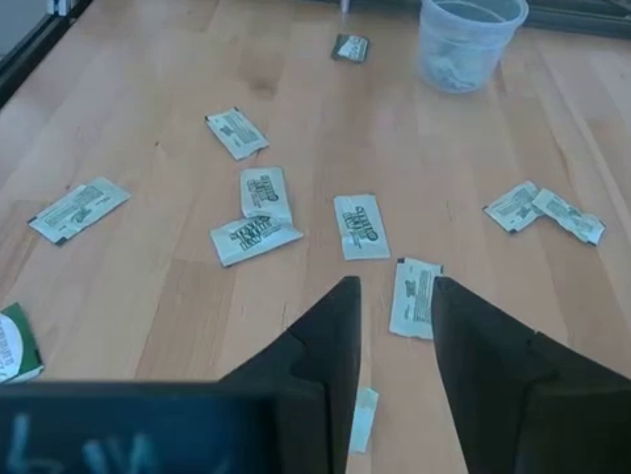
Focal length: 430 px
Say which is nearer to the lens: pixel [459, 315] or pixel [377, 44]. Pixel [459, 315].
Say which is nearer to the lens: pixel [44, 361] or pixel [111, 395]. Pixel [111, 395].
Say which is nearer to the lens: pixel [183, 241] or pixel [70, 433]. Pixel [70, 433].
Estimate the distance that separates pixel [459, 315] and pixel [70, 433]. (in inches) 2.6 inches.
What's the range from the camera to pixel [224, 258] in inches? 12.3 inches.
